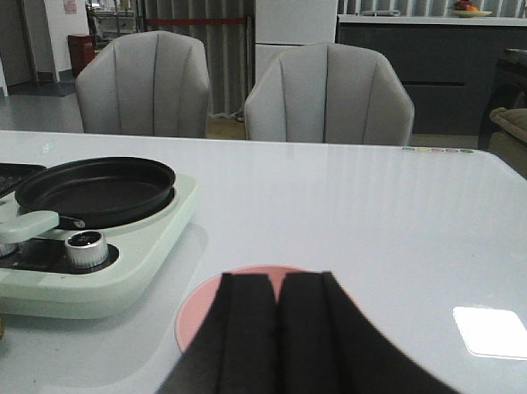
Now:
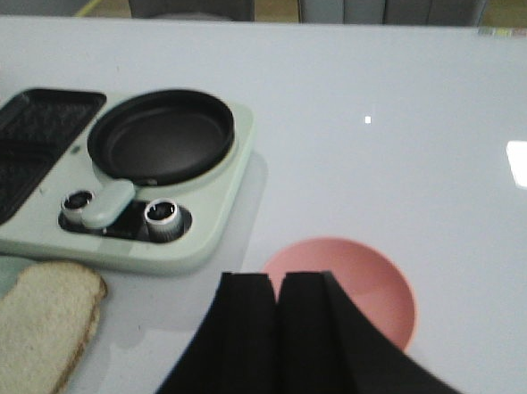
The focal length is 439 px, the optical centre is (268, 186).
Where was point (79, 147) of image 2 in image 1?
[5, 202]
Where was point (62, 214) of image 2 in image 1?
out of view
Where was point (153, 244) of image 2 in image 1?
[70, 275]
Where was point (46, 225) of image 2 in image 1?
out of view
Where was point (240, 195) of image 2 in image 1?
[177, 257]
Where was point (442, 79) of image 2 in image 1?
[376, 176]
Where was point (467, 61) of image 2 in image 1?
[396, 165]
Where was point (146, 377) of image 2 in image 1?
out of view
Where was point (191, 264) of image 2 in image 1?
[112, 299]
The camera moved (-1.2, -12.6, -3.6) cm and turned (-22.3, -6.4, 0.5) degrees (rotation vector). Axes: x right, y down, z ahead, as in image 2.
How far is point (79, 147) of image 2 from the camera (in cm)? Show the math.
In image 1: (5, 202)
Lens distortion: small
With the camera's turn undone = (5, 202) rotated by (22.3, 6.4, -0.5) degrees = (54, 31)
Disparity in y = 31 − 147 = -116 px
Pixels from centre = 31 − 186 = -155 px
Depth = (focal length × move down − pixels from centre × move ahead) / disparity = (439 × (-12.6) − (-155) × (-3.6)) / (-116) = (-5531.4 − 558) / (-116) = -6089.4 / (-116) = 52.5 cm
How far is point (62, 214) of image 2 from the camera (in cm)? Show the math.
In image 1: out of view, so can't triangulate
Depth by eye ≈ 44.2 cm
